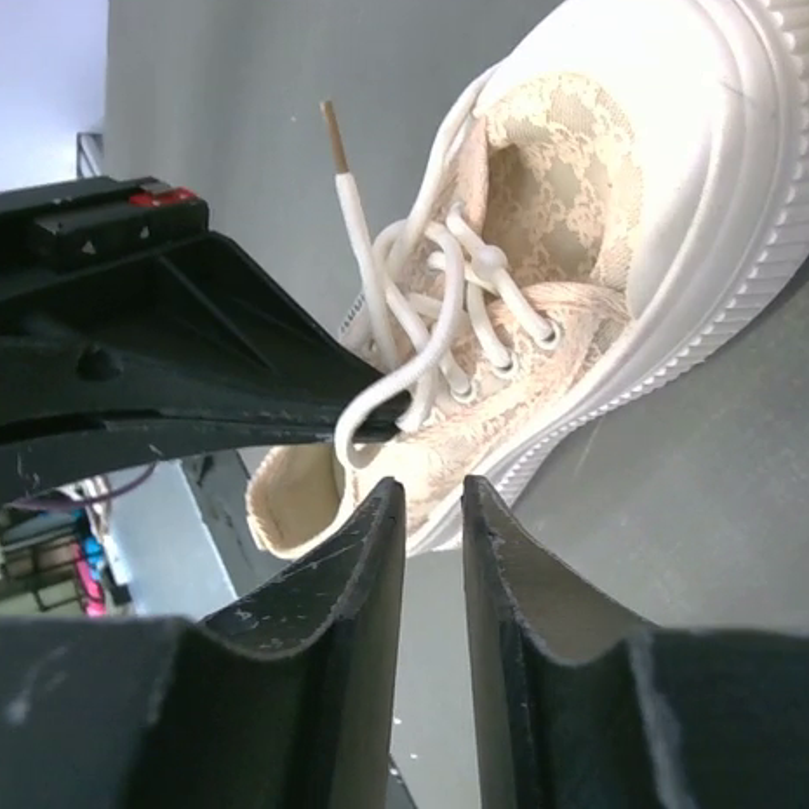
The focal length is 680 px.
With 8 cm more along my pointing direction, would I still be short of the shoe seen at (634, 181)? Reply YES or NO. NO
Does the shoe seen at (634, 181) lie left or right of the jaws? right
